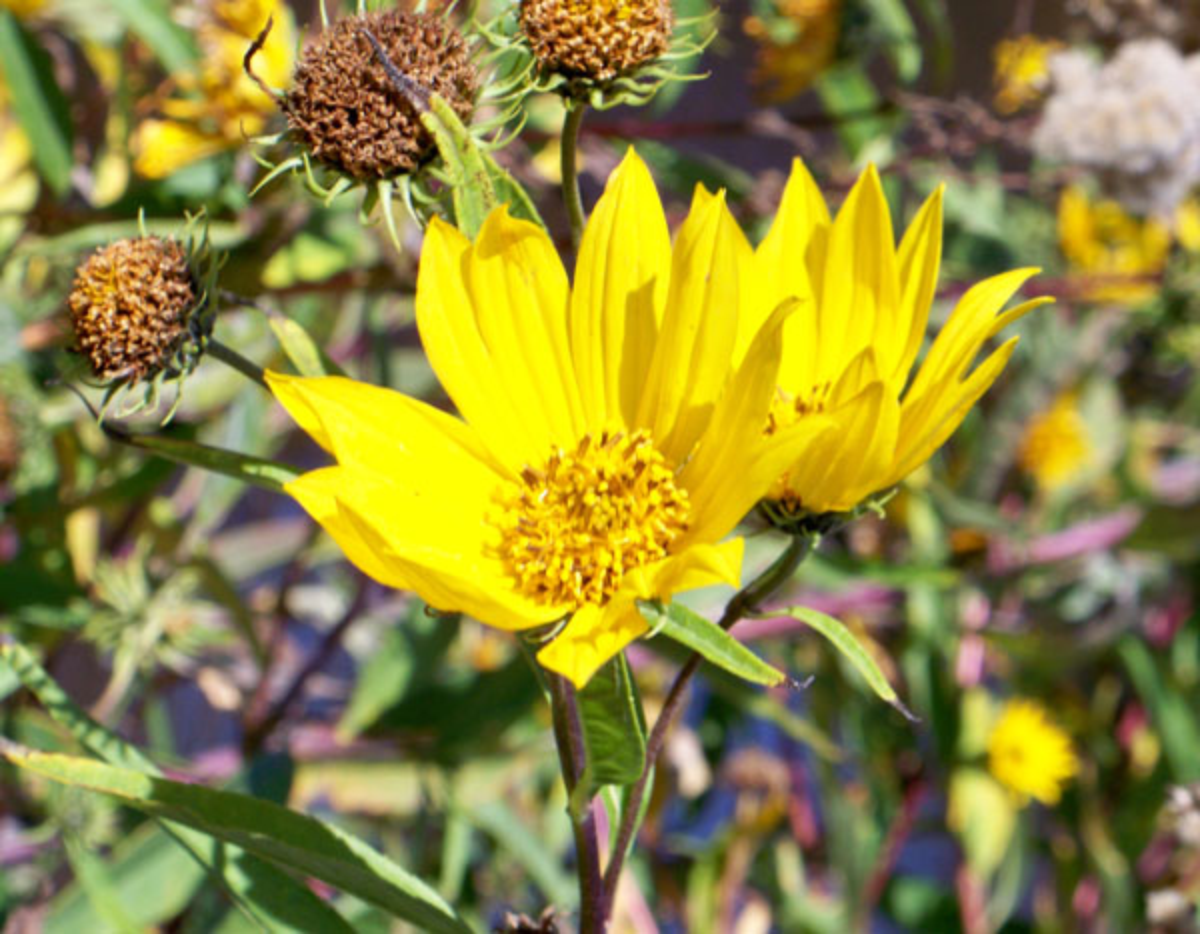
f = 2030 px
(1) The yellow petal at [619, 295]: less than 10 cm from camera?
Solution: no
(2) How far back from the lens is the green leaf at [211, 459]? [cm] A rough figure will do.
Solution: 25
(3) Distance, the sunflower stem at [679, 693] to the green leaf at [211, 459]? [cm] A rough figure will do.
Solution: 6
(4) Distance, the dried seed head at [373, 99] to the yellow sunflower at [561, 425]? [cm] A rough figure will do.
Solution: 5
(5) What's the z-distance of the dried seed head at [373, 99] from the camera? [cm] A rough figure will do.
Solution: 24
(6) What's the as-the-crow-flies distance from the yellow petal at [619, 295] to pixel [147, 351]? [cm] A rough figure will do.
Solution: 6
(7) Work out how far pixel [331, 57] is from pixel [467, 333]. [cm] A rough figure will do.
Solution: 4
